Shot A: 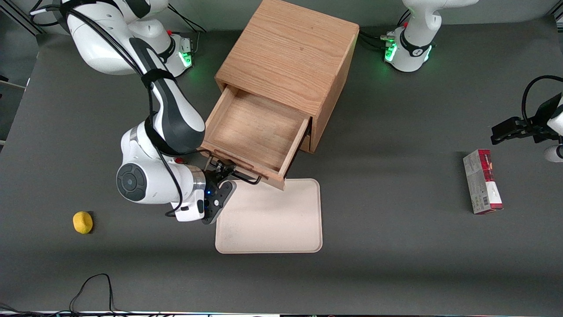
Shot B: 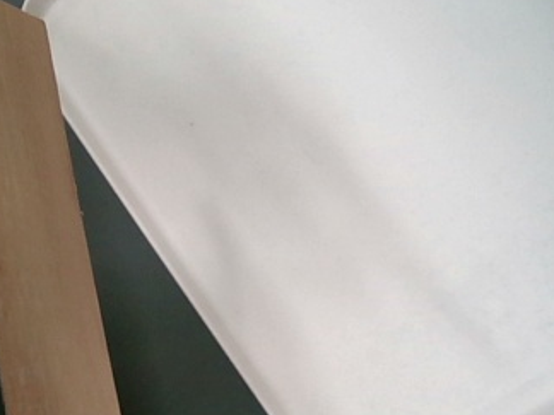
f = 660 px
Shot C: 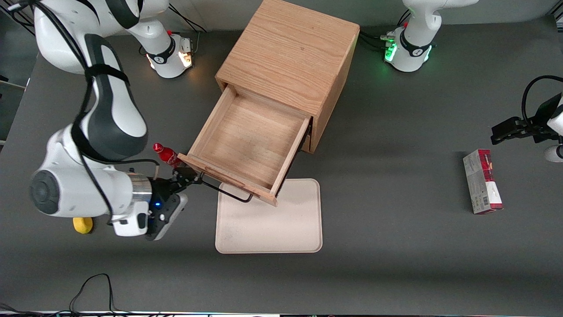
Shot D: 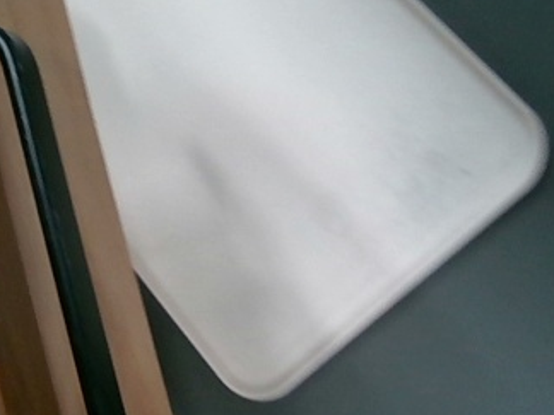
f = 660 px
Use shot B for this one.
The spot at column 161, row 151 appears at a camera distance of 40.0cm.
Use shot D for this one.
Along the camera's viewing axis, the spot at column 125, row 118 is 50.3cm out.
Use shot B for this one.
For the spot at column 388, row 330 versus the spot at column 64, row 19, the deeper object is the spot at column 64, row 19.
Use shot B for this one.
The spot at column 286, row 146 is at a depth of 37.8cm.
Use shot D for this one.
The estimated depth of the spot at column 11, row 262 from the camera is 20.6cm.
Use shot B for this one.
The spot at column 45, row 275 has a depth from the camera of 19.9cm.
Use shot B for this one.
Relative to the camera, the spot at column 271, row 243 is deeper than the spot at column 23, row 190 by 18.0cm.
